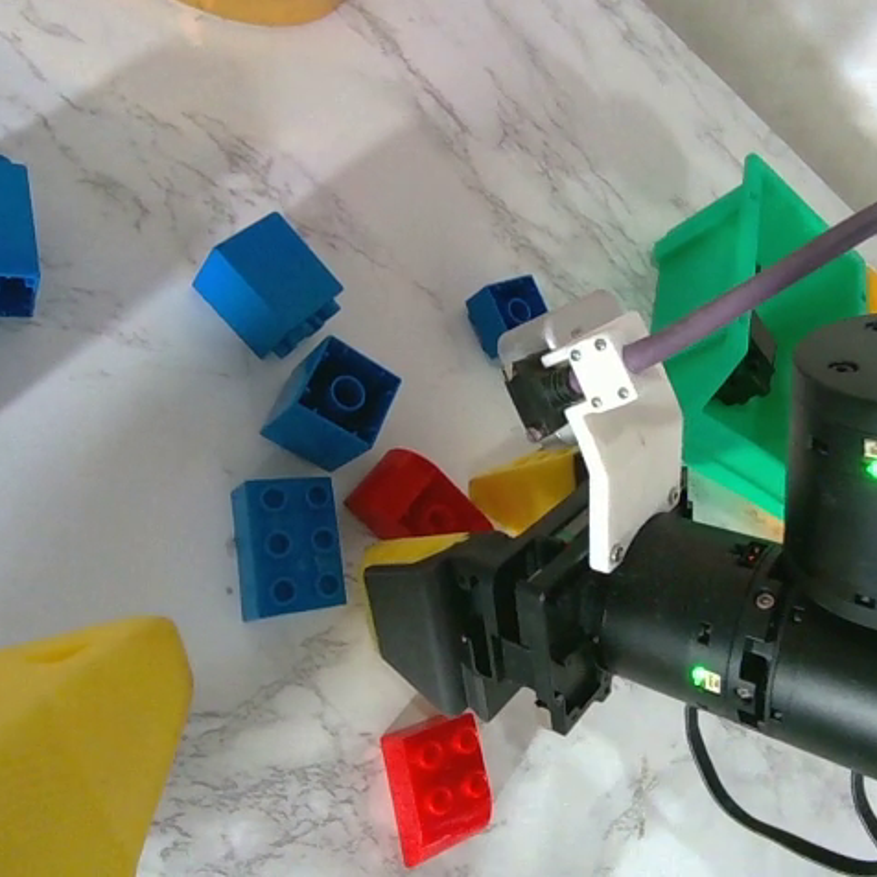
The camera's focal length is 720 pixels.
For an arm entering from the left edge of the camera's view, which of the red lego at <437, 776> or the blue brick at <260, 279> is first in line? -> the blue brick
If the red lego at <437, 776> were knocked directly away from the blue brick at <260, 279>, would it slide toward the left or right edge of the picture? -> right
